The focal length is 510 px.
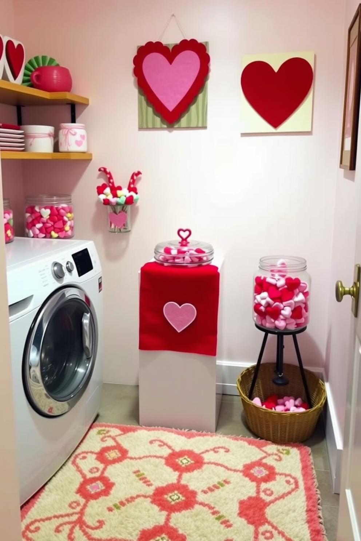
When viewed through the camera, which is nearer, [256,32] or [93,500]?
[93,500]

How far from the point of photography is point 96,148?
2760mm

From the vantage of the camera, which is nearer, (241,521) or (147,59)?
(241,521)

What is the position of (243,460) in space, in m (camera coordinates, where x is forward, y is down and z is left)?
(2.21, 0.82, -0.27)

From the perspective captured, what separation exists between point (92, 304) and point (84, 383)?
0.35m

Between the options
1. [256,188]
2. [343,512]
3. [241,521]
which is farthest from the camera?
[256,188]

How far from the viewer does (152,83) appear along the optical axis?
102 inches

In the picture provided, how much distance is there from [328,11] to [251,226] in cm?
108

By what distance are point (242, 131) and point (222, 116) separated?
0.13 meters

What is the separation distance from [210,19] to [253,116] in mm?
520

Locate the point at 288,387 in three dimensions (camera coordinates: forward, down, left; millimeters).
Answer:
(2689, 617, -571)

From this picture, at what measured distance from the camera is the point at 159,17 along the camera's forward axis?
256 centimetres

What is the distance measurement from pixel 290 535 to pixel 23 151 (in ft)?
6.63

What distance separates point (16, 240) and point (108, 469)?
3.79 ft

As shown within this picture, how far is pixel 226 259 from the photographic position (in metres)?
2.73

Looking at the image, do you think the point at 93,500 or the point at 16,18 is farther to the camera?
the point at 16,18

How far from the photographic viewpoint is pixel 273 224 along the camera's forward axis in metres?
2.65

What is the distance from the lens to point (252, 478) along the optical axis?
2.09 m

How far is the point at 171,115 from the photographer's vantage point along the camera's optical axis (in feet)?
8.55

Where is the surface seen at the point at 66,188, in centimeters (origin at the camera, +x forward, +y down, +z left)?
(284, -46, 64)

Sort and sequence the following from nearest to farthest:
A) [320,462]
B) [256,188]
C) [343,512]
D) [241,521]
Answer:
[343,512], [241,521], [320,462], [256,188]

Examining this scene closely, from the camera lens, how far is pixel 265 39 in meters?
2.48

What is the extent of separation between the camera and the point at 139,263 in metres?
2.83
